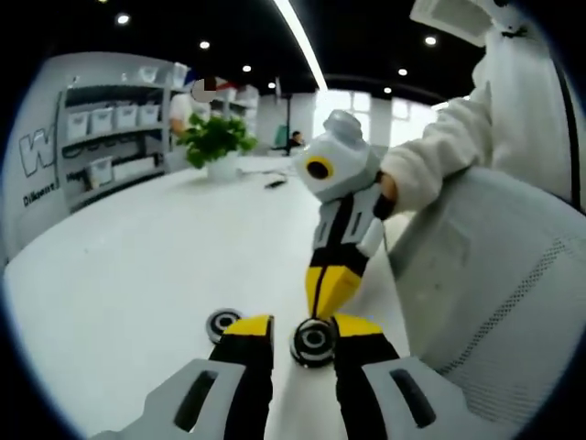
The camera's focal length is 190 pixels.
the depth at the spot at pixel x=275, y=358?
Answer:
0.14 m
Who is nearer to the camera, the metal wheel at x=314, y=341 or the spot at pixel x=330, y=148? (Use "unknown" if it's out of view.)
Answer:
the metal wheel at x=314, y=341
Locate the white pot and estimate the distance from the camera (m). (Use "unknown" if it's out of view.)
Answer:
x=222, y=168, 0.76 m
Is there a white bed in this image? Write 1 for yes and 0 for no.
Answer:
0
